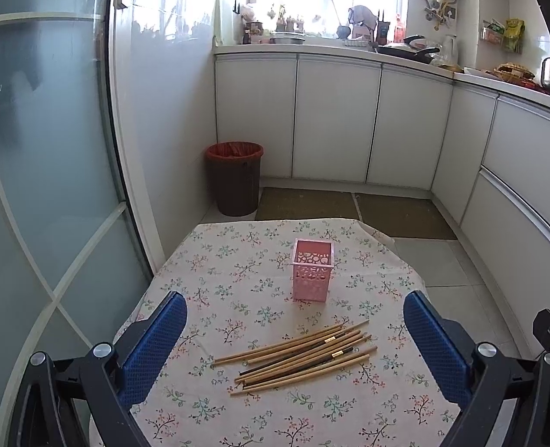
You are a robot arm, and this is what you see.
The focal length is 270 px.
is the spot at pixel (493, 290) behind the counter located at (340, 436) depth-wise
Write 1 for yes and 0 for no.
1
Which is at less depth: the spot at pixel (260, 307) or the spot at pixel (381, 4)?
the spot at pixel (260, 307)
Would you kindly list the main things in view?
Chopsticks, pink holder, floral tablecloth, bin, cabinets, mats, glass door, gripper fingers
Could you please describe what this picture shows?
A robot's blue gripper fingers are held over a table with a floral cloth, where a pink holder and a pile of chopsticks sit, with a kitchen in the background.
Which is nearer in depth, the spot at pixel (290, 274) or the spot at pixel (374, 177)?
the spot at pixel (290, 274)
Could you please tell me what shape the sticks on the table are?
They are long, thin and straight.
